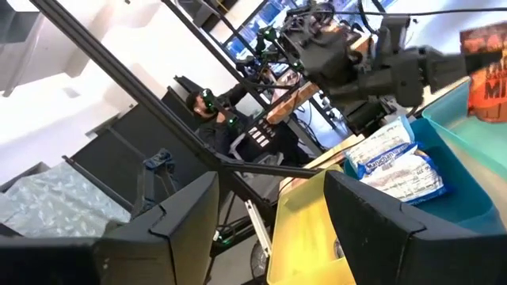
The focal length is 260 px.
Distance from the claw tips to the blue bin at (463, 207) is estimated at 0.425 meters.
